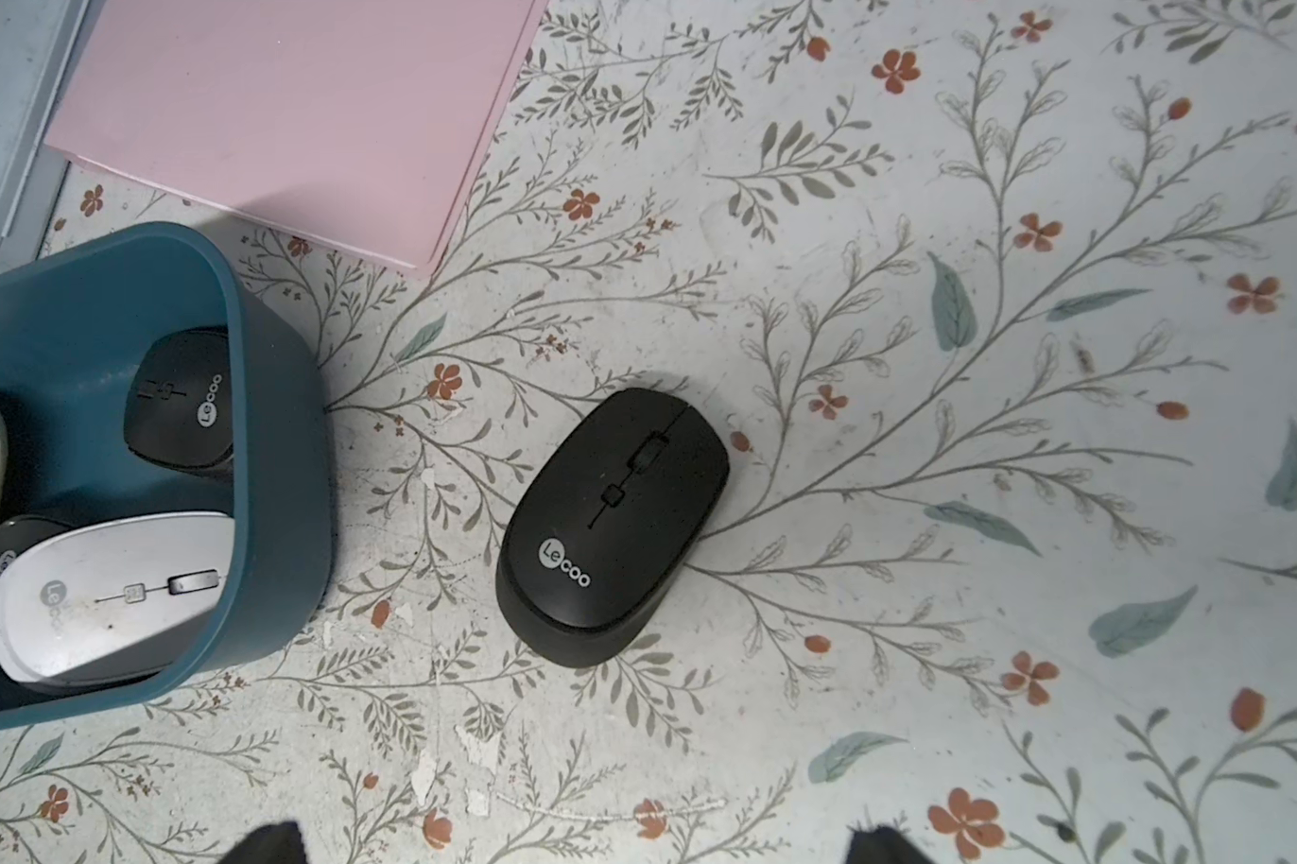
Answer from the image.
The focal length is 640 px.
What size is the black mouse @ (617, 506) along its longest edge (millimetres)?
97 millimetres

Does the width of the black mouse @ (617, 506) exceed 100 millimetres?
no

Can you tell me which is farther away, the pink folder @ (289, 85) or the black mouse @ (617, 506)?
the pink folder

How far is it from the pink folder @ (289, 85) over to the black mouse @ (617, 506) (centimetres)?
26.5 centimetres

